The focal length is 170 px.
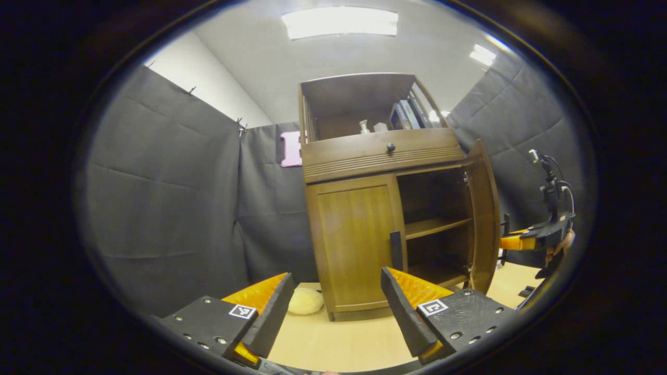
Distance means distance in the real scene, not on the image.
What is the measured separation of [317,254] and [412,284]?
34.7cm

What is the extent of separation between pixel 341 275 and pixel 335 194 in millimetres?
262

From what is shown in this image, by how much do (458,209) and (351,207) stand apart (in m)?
0.40

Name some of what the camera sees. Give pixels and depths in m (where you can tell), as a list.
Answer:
- wooden shoe cabinet [383, 151]: 0.470 m
- wooden table [333, 338]

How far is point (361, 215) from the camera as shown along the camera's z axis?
1.421 ft

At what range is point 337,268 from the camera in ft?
1.36

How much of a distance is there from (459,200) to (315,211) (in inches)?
19.54

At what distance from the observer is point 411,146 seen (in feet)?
1.55

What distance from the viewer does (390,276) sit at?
12.1 cm

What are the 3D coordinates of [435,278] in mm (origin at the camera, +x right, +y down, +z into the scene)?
(362, 355, 424)

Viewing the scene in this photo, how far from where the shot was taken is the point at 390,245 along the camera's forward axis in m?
0.43

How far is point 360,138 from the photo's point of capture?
0.47 meters

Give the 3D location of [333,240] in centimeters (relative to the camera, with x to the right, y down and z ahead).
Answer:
(0.2, 15.1, 42.1)

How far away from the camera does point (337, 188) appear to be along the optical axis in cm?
43.8

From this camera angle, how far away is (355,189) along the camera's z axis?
1.450 ft
